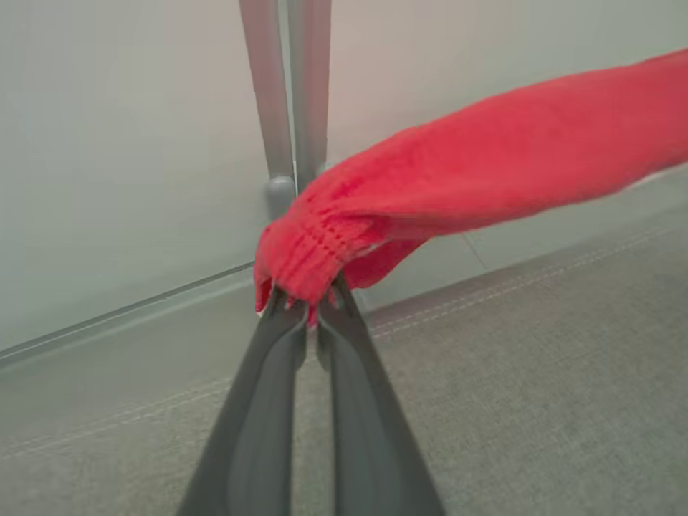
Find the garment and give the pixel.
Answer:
(509, 150)

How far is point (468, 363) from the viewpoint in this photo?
0.19 m

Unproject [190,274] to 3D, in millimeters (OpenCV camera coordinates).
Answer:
(-226, 24, 493)

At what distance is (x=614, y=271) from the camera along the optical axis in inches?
9.71

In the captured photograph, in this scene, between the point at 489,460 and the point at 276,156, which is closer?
the point at 489,460

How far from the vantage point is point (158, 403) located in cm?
18.0

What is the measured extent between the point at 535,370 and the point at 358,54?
305mm

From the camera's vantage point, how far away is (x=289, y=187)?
17.08 inches

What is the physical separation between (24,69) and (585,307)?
41.7cm

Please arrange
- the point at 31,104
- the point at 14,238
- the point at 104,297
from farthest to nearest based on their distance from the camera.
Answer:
the point at 104,297
the point at 14,238
the point at 31,104

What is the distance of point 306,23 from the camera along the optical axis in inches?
11.51

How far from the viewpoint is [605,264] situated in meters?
0.25

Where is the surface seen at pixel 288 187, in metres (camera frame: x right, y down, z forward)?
(-0.070, -0.089, 0.434)

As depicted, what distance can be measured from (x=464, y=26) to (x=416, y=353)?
0.34 m

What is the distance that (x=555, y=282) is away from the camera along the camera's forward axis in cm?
24.1

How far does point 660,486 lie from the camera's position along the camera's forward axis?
15.4cm

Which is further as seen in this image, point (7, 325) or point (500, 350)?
point (7, 325)

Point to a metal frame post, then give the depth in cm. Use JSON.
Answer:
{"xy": [269, 93], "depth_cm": 33.0}

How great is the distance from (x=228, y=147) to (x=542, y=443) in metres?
0.35
